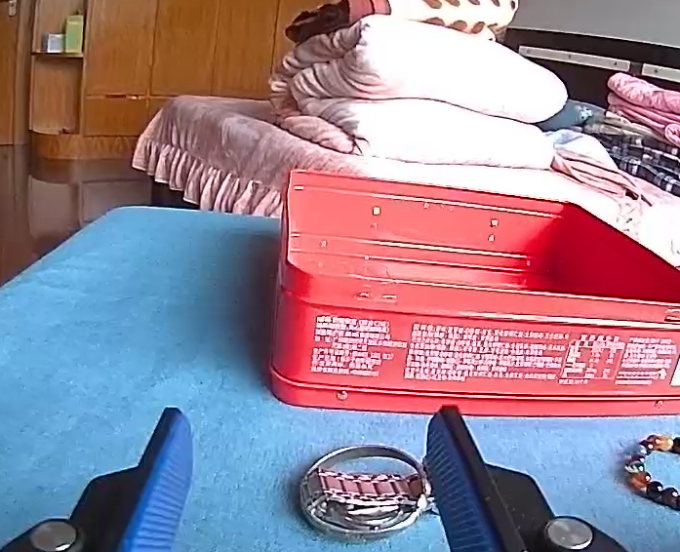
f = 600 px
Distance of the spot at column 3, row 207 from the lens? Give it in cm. 226.6 cm
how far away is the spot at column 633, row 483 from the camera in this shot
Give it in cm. 23.5 cm
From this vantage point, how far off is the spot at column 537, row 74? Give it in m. 1.423 m
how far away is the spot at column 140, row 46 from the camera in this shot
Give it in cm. 310.0 cm
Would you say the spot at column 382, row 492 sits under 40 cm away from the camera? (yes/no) yes
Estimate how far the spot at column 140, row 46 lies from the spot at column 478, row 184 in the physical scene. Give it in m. 2.581 m
